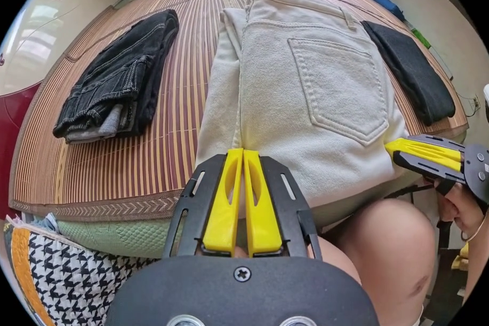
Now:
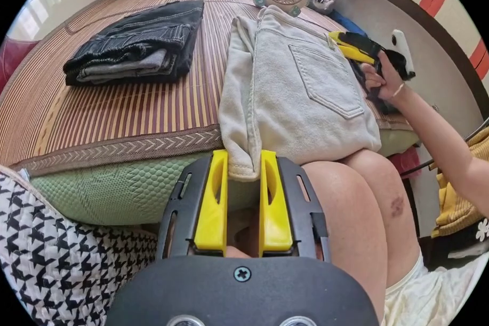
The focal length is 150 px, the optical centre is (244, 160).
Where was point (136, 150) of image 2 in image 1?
[117, 213]
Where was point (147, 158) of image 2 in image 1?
[126, 220]
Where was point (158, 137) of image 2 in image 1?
[131, 201]
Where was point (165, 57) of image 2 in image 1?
[121, 115]
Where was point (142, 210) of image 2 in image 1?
[135, 252]
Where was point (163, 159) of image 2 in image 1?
[137, 221]
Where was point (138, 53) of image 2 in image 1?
[95, 121]
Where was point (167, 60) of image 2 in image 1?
[125, 116]
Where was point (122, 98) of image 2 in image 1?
[105, 156]
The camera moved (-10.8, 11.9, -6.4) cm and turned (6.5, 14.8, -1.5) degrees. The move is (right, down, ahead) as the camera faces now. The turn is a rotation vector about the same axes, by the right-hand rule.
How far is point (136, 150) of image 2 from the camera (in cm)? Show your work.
Same point in image 1: (117, 213)
Lens distortion: too large to triangulate
Depth ≈ 18.8 cm
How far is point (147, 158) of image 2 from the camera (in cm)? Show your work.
Same point in image 1: (126, 220)
Lens distortion: too large to triangulate
Depth ≈ 19.3 cm
